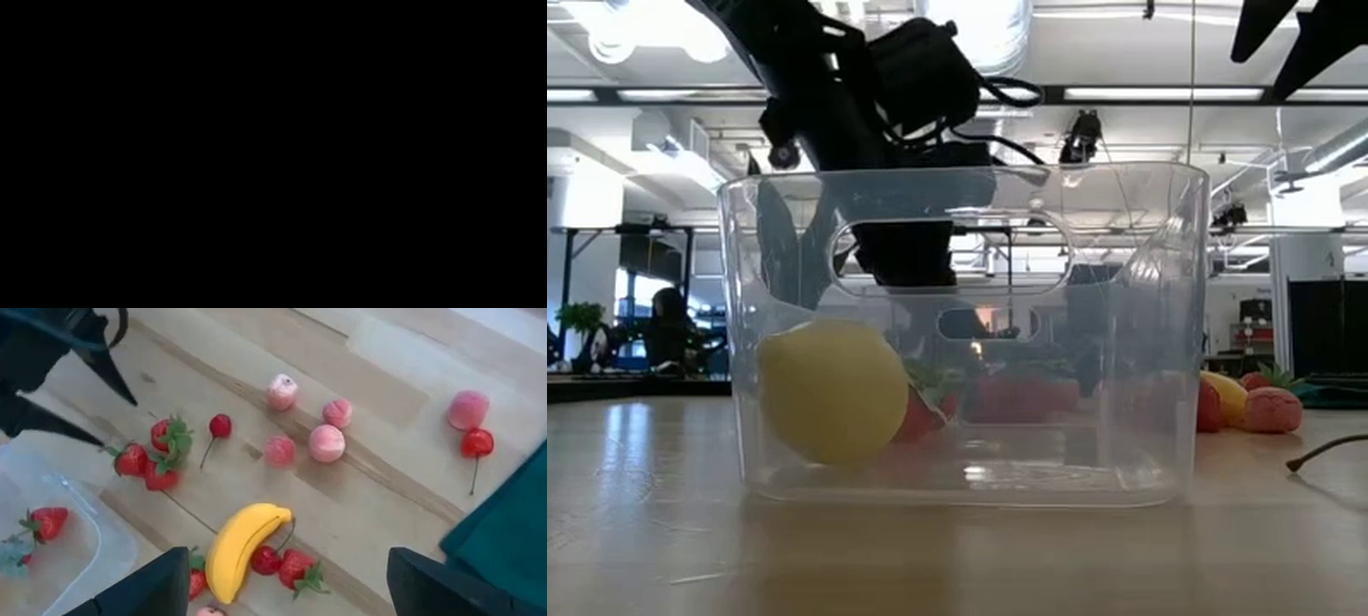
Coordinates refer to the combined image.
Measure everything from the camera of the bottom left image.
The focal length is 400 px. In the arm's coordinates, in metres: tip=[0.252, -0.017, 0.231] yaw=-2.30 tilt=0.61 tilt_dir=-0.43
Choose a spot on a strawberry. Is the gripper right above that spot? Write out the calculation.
Strawberry: pixel (47, 524)
Where the gripper would land: (334, 579)
Gap right in the picture: about -0.270 m
Gap up in the picture: about 0.053 m
Picture right, in the arm's axes = (cos(yaw), sin(yaw)) = (cos(-2.30), sin(-2.30)) = (-0.666, -0.746)
Picture up, in the arm's axes = (-sin(yaw), cos(yaw)) = (0.746, -0.666)
Move = gap right * picture right + gap up * picture up = -0.270 * (-0.666, -0.746) + 0.053 * (0.746, -0.666) = (0.219, 0.166) m
Target = tip + move = (0.252, -0.017) + (0.219, 0.166) = (0.471, 0.149) m
Distance to move = sqrt(0.219^2 + 0.166^2) = 0.275 m
Lined up (within 0.02 m)? 0.275 >= 0.02, so no
